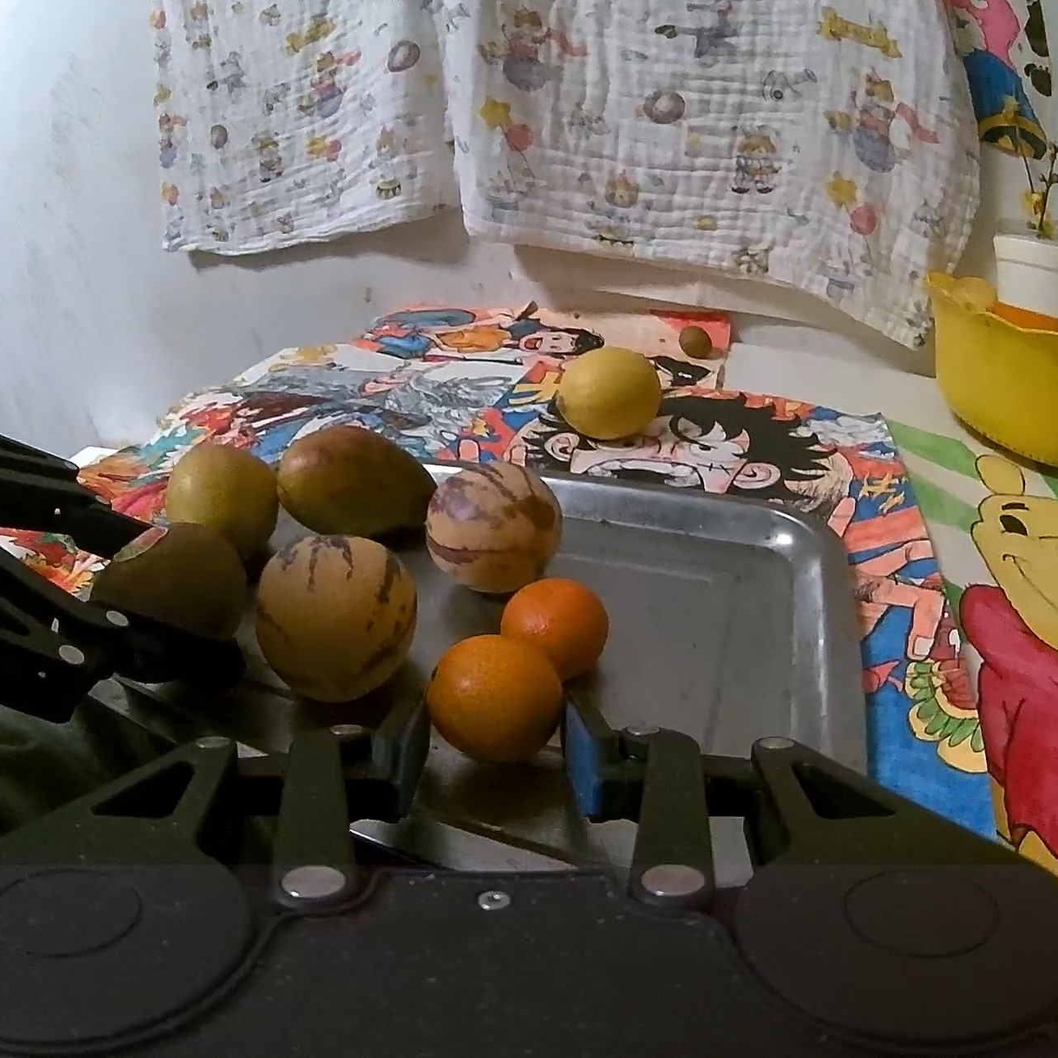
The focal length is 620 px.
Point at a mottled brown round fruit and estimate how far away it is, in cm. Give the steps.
Pixel: (494, 519)
Edges: (435, 493), (549, 558)
Size in pixels = sqrt((549 - 435)^2 + (558 - 493)^2) = 131 px
Real size ≈ 4.8 cm
Depth = focal length * real size / size in pixels = 620 * 4.8 / 131 = 22.7 cm
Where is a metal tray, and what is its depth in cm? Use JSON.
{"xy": [726, 597], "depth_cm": 22.6}
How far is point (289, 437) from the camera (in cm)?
38.3
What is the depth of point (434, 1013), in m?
0.039
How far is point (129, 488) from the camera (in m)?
0.366
